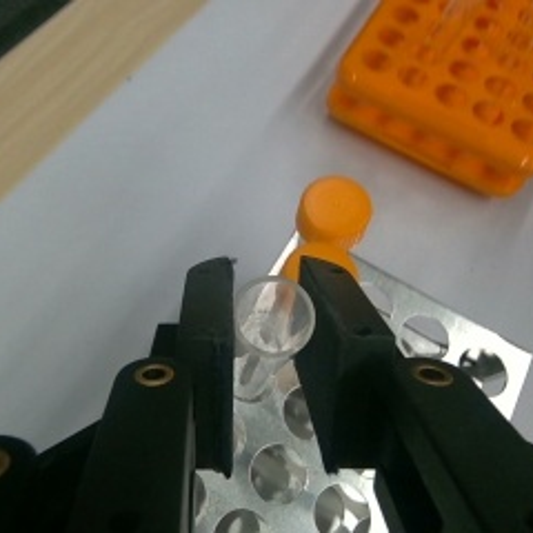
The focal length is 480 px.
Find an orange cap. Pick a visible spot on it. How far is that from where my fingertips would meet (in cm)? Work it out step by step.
Where the fingertips would meet: pixel (261, 298), depth ≈ 11.4 cm
Orange cap: pixel (332, 216), depth ≈ 13.8 cm
Forward = object depth − fingertip depth = 13.8 − 11.4 = 2.4 cm
Right of the fingertips ≈ 2.2 cm
Down from the fingertips ≈ -2.2 cm
Distance = √(forward² + right² + down²) = √(2.4² + 2.2² + (-2.2)²) = 3.9 cm
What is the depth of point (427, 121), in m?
0.262
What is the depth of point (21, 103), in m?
0.331
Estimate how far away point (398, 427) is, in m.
0.068
